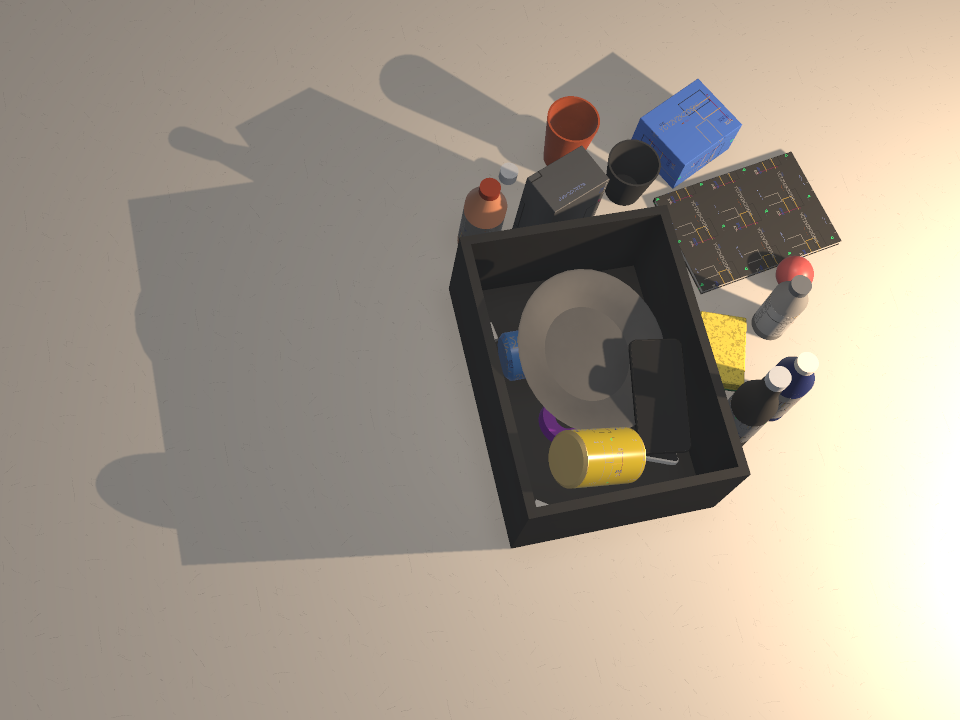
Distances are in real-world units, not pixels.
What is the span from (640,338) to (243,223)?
0.614 meters

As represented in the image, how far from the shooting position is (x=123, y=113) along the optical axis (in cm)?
189.6

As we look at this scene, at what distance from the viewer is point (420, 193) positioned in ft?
6.242

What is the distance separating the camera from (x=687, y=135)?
6.252 ft

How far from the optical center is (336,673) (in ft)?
5.355

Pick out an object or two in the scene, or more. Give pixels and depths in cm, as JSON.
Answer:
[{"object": "bottle", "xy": [758, 401], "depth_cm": 165.1}]

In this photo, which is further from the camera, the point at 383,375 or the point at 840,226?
the point at 840,226

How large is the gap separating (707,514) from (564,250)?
42.8 cm

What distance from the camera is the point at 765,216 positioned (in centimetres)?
194.2

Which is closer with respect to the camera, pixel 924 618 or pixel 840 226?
pixel 924 618

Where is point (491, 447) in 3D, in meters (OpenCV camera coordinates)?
(0.016, 0.122, 1.730)

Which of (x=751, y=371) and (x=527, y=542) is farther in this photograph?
(x=751, y=371)

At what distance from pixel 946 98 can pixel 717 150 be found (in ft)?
1.442

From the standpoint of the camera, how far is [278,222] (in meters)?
1.858

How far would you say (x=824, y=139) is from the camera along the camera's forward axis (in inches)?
79.53

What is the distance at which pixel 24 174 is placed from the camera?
184.1 cm

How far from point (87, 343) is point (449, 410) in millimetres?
521

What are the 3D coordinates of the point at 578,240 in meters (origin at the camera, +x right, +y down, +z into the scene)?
(0.139, -0.169, 1.761)
